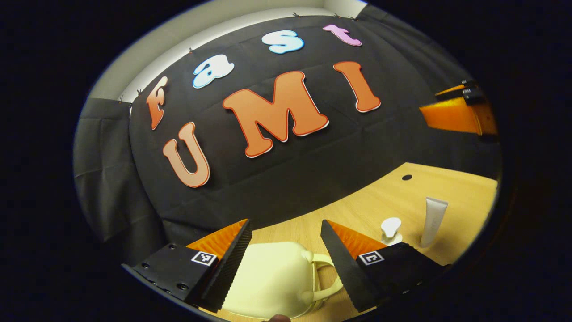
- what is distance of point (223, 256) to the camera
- Roughly 7.2 cm.
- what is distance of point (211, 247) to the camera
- Roughly 7.9 cm.
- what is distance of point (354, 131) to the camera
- Roughly 59.9 cm.
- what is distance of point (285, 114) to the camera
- Roughly 52.6 cm.
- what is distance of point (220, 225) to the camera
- Roughly 63.8 cm.
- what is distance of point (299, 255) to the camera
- Roughly 27.2 cm.
